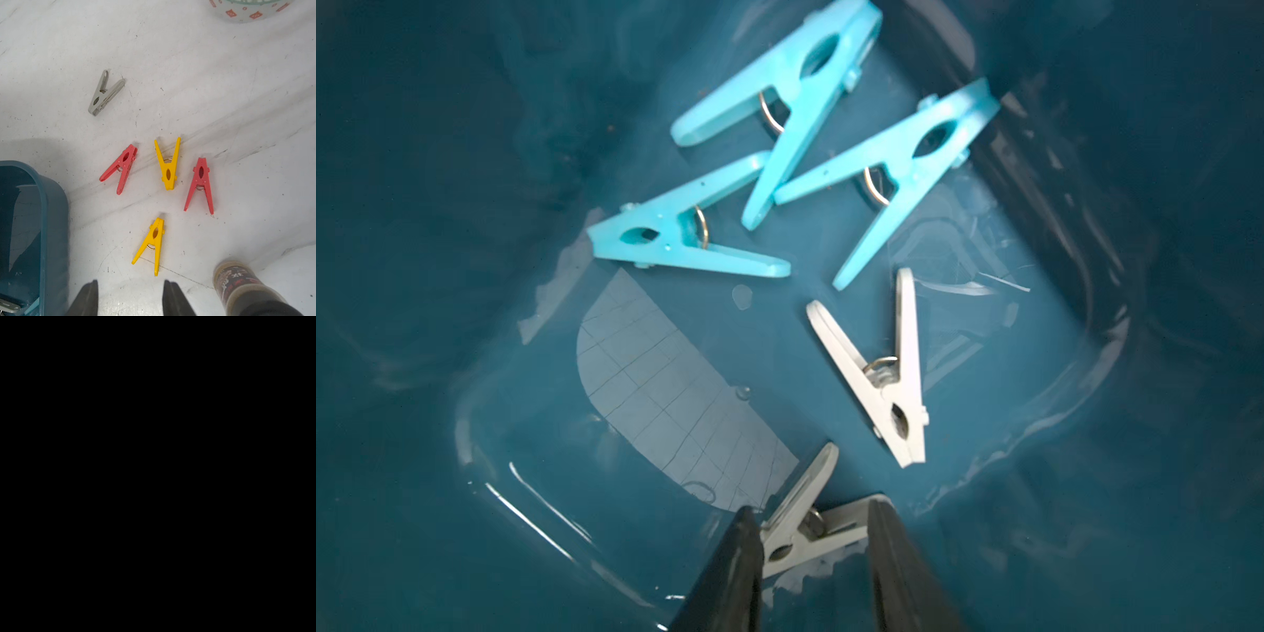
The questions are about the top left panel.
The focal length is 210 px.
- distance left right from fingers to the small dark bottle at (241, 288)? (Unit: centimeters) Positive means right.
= +7.6
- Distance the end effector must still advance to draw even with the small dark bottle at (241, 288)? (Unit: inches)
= 1.4
